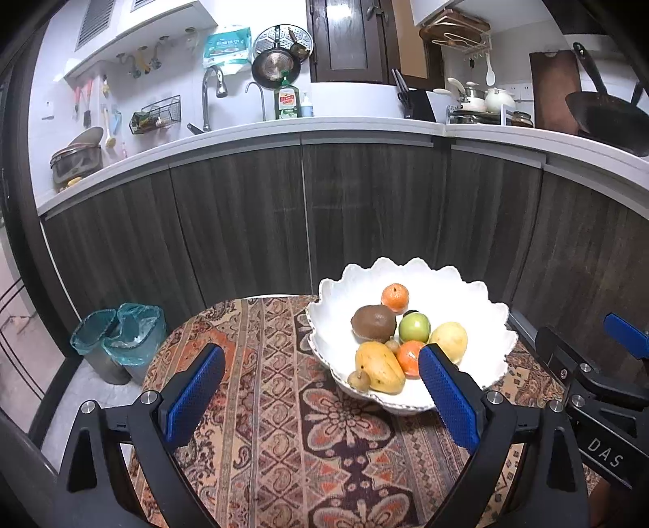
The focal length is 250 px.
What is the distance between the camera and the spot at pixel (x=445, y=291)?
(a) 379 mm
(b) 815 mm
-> a
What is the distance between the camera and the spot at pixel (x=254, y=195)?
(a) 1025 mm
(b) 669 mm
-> b
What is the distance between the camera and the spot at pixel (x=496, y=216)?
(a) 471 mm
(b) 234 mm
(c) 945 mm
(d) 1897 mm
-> a
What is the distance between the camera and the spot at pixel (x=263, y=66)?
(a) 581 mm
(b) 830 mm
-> b
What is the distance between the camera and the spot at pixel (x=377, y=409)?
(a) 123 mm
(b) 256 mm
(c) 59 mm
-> b
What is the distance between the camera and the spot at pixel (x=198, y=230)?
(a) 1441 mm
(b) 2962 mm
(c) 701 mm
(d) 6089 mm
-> c
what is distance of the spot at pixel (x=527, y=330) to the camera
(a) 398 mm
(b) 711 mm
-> a
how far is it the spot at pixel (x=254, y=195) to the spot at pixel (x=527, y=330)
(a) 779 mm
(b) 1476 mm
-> a
